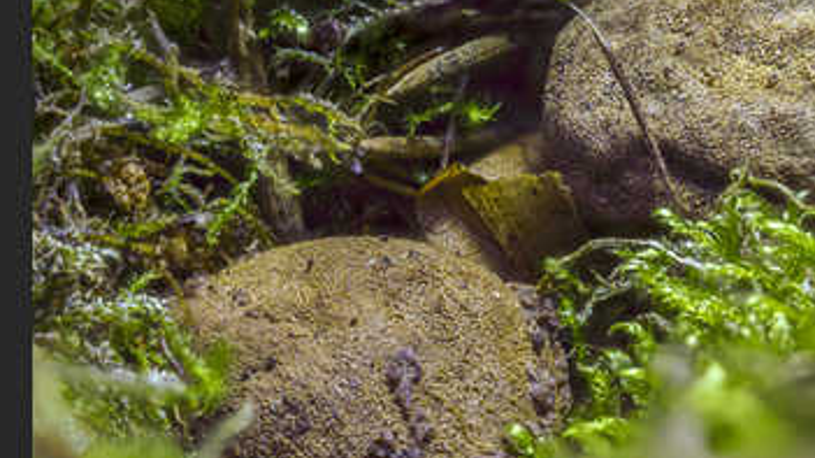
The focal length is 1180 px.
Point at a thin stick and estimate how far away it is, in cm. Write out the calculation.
Position in the image: (632, 105)
Opposite edges: (570, 3), (683, 210)
Size in pixels = √((683 − 570)² + (210 − 3)²) = 236 px
Physical size ≈ 2.6 cm
Distance from the camera = focal length × physical size ÷ size in pixels = 1180 × 2.6 ÷ 236 = 13.0 cm
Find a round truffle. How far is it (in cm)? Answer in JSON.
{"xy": [725, 77], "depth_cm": 13.0}
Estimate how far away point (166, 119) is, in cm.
12.4
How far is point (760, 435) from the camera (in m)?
0.08
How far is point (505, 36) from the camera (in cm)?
14.3
